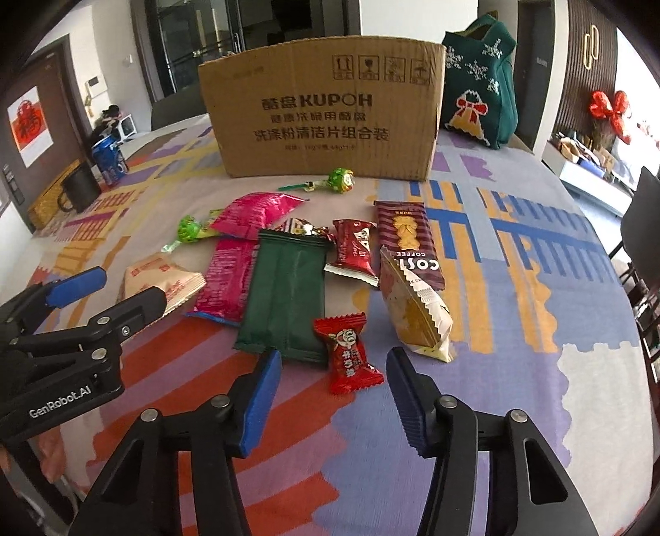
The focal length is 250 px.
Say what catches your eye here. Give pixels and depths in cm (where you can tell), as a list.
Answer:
- tan pouch (417, 313): 10.0 cm
- dark green packet (285, 293): 15.3 cm
- Costa coffee biscuit pack (408, 239): 18.2 cm
- green knitted bag (483, 78)
- small red candy (345, 355): 12.6 cm

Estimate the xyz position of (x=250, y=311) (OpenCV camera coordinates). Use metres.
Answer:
(-0.048, 0.016, 0.141)

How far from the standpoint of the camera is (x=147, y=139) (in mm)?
591

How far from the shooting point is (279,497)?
9.4cm

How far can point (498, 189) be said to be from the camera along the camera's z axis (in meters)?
0.240

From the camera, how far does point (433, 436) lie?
0.206ft

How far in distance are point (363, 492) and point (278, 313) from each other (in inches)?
4.37

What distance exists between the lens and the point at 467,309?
153 mm

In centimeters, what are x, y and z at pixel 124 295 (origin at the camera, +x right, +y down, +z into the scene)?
(-14.3, 0.8, 13.0)

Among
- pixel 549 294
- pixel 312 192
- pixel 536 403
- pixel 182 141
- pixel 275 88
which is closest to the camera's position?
pixel 536 403

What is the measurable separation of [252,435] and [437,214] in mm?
219

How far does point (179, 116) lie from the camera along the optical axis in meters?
0.703

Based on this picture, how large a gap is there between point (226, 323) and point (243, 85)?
214 millimetres

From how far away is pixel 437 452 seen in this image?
6.1 cm

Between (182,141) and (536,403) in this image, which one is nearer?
(536,403)

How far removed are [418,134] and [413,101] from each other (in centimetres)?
3.4

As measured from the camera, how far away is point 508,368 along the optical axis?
125mm

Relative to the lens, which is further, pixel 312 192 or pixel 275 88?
pixel 312 192
